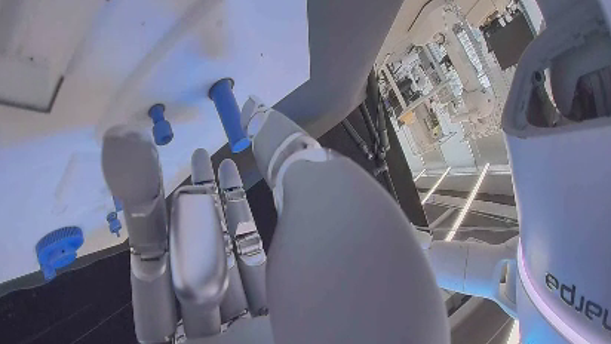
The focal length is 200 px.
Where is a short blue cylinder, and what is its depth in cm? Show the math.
Position in the image: (220, 92)
Edges: (219, 82), (239, 151)
Apparent size = sqrt((239 - 219)^2 + (151 - 82)^2) = 72 px
Real size ≈ 4.6 cm
Distance from the camera = focal length * real size / apparent size = 200 * 4.6 / 72 = 12.8 cm
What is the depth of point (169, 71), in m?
0.10
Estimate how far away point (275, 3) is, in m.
0.11
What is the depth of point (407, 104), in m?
2.77
